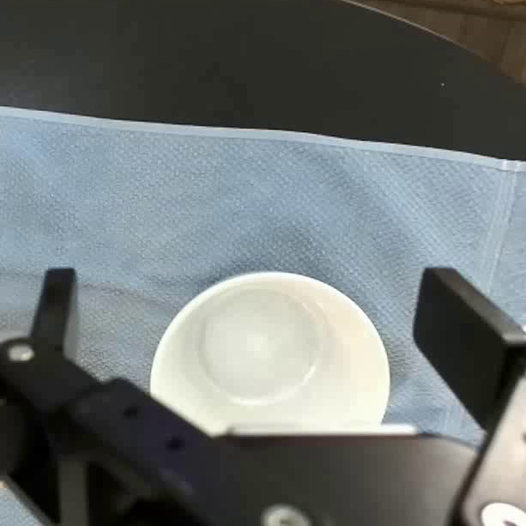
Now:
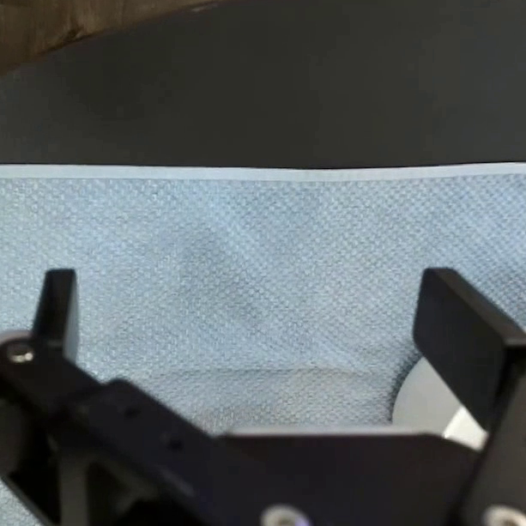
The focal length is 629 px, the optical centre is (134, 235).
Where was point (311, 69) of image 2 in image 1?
[102, 37]
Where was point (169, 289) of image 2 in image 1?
out of view
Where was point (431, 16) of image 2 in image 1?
[202, 0]
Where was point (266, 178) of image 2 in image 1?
[67, 122]
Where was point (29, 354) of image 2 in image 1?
on the gripper
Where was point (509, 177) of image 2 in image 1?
[286, 143]
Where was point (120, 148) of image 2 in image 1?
out of view
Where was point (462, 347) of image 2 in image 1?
on the gripper
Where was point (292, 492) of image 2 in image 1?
on the gripper
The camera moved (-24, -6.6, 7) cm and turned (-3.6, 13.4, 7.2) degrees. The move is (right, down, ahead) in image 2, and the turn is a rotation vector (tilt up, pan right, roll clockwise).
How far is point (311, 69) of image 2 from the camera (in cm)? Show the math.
Same point in image 1: (102, 37)
Lens distortion: small
Corrected for the turn = (102, 37) rotated by (3.6, -13.4, -7.2) degrees = (-82, -2)
Disparity in x = -82 - 311 = -393 px
Pixels from centre = -82 - 134 = -216 px
Depth = (focal length * move right - pixels from centre * move ahead) / disparity = (629 * (-24) - (-216) * 7) / (-393) = (-15096 - (-1512)) / (-393) = -13584 / (-393) = 34.6 cm
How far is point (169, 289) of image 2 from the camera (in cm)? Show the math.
Same point in image 1: out of view, so can't triangulate
Depth ~ 36.8 cm
